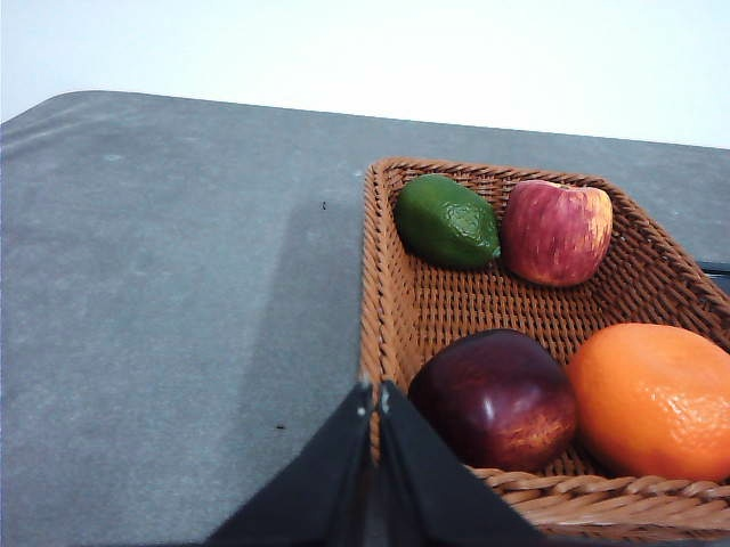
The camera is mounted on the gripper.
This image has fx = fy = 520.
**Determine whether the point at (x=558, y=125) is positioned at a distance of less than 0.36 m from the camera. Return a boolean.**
false

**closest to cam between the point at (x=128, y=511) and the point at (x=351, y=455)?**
the point at (x=351, y=455)

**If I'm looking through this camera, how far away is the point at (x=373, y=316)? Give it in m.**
0.232 m

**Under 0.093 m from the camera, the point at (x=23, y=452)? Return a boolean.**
false

